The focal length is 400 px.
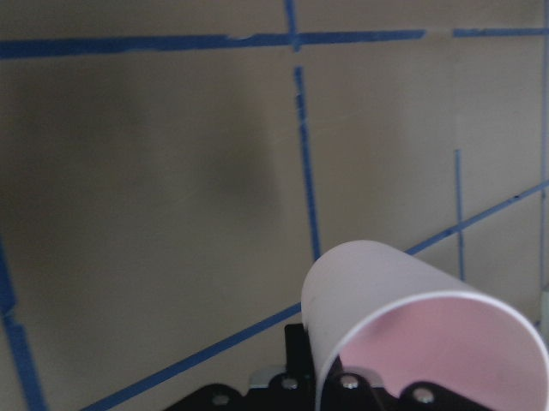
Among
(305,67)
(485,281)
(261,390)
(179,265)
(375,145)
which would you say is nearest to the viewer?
(261,390)

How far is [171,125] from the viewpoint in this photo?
29.9 centimetres

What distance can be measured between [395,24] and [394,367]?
14.67 inches

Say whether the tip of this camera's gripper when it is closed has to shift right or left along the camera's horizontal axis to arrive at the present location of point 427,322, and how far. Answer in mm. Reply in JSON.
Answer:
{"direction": "right", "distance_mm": 58}

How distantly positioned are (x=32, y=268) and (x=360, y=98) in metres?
0.329

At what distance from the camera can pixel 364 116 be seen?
16.53 inches

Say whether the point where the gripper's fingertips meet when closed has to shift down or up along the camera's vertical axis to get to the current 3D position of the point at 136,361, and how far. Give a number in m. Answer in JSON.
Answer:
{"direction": "down", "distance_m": 0.061}

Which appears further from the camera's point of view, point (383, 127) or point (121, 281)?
point (383, 127)

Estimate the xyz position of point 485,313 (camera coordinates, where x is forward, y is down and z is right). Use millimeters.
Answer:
(151, 41, 79)

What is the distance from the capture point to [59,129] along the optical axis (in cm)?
25.6

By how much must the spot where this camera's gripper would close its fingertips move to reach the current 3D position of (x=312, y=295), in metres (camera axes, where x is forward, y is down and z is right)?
(0.006, -0.020, 0.003)

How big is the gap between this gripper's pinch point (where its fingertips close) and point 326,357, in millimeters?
36

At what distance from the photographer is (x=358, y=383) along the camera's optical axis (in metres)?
0.112

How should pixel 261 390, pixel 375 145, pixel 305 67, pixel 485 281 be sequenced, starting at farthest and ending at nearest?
pixel 485 281 > pixel 375 145 > pixel 305 67 > pixel 261 390

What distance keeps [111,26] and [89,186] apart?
4.26 inches

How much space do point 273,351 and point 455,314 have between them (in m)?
0.246

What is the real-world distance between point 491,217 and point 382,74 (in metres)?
0.322

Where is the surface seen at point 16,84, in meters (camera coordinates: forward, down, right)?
(0.239, -0.074, -0.157)

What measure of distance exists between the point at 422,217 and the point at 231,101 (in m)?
0.299

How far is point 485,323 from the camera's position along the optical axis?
152mm

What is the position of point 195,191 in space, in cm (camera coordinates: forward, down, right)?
(31.6, -1.3, -6.5)

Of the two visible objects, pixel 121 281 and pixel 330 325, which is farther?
pixel 121 281

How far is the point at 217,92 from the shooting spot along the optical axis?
317 mm

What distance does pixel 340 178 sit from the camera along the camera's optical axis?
409mm

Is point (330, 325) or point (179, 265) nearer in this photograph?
point (330, 325)

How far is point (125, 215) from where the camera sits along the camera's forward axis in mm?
286

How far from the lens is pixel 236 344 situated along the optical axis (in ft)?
1.165
